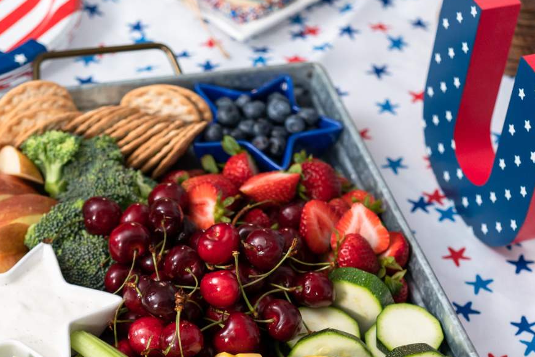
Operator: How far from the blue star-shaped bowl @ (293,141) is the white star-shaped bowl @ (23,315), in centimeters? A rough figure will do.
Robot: approximately 22 centimeters
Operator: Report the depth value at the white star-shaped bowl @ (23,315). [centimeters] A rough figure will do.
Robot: approximately 83 centimeters
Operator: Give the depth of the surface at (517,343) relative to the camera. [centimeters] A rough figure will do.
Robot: approximately 89 centimeters
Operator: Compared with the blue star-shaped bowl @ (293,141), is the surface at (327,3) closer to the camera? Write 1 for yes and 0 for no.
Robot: 0
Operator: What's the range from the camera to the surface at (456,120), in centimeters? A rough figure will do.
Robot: approximately 93 centimeters
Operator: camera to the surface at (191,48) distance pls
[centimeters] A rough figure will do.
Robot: approximately 108 centimeters
